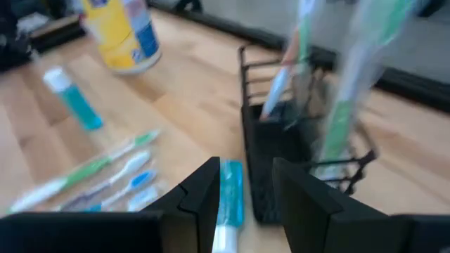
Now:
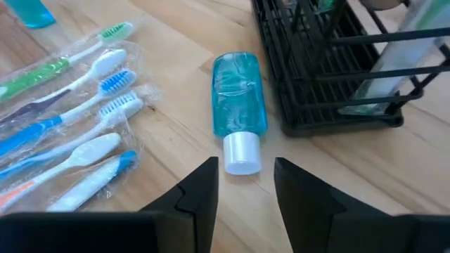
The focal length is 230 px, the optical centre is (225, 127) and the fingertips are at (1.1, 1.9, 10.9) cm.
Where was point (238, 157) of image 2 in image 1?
[220, 247]
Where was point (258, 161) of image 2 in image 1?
[234, 251]
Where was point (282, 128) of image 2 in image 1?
[254, 218]
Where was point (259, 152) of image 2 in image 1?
[235, 242]
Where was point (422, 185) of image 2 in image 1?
out of view
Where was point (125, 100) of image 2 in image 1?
[147, 193]
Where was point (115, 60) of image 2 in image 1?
[142, 161]
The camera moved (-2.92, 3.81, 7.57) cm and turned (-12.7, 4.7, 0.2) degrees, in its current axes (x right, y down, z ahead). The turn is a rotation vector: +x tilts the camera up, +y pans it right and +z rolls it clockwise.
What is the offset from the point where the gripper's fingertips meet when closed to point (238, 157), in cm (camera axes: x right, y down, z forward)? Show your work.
Match in image 1: (220, 247)
Lens distortion: small
Without the rotation = (220, 247) rotated by (12.7, -4.7, -0.2) degrees = (202, 188)
Parallax in x = 202 - 238 = -36 px
Pixels from centre = 202 - 225 = -23 px
Depth = (focal length × move right - pixels from centre × move ahead) / parallax = (230 × (-2.92) - (-23) × 7.57) / (-36) = (-671.6 - (-174.11)) / (-36) = -497.49 / (-36) = 13.8 cm
Right of the camera = (x - centre x) × depth / focal length = (238 - 225) × 13.8 / 230 = 0.8 cm
Down from the camera = (y - centre y) × depth / focal length = (157 - 127) × 13.8 / 230 = 1.8 cm
From the fingertips = (right, down, depth) - fingertips = (0.8, 1.8, 13.8) - (1.1, 1.9, 10.9) = (-0.3, -0.1, 2.9) cm
Between the fingers? no
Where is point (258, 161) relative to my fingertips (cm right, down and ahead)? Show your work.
Match in image 1: (234, 251)
Lens distortion: small
Without the rotation = (234, 251) rotated by (12.7, -4.7, -0.2) degrees = (215, 191)
Parallax in x = 215 - 258 = -43 px
Pixels from centre = 215 - 225 = -10 px
Depth = (focal length × move right - pixels from centre × move ahead) / parallax = (230 × (-2.92) - (-10) × 7.57) / (-43) = (-671.6 - (-75.7)) / (-43) = -595.9 / (-43) = 13.9 cm
Right of the camera = (x - centre x) × depth / focal length = (258 - 225) × 13.9 / 230 = 2.0 cm
Down from the camera = (y - centre y) × depth / focal length = (161 - 127) × 13.9 / 230 = 2.1 cm
From the fingertips = (right, down, depth) - fingertips = (2.0, 2.1, 13.9) - (1.1, 1.9, 10.9) = (0.9, 0.2, 3.0) cm
Between the fingers? no
